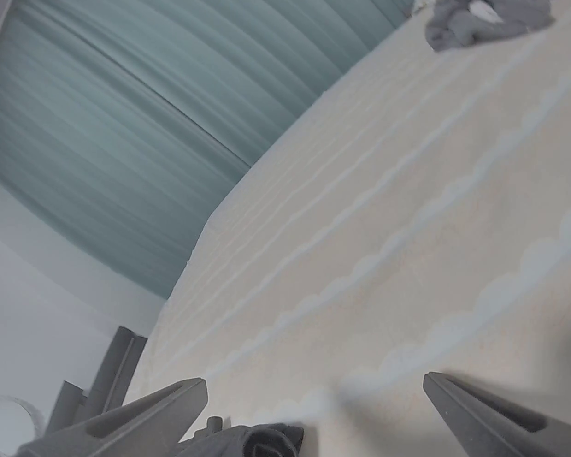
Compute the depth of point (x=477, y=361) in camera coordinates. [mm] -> 71 millimeters.
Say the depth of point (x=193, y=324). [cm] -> 40.8 centimeters.
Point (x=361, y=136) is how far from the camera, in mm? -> 326 millimeters.
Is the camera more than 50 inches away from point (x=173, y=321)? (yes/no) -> No.
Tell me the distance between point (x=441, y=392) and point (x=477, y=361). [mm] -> 27 millimeters.
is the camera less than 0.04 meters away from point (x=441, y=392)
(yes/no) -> No.
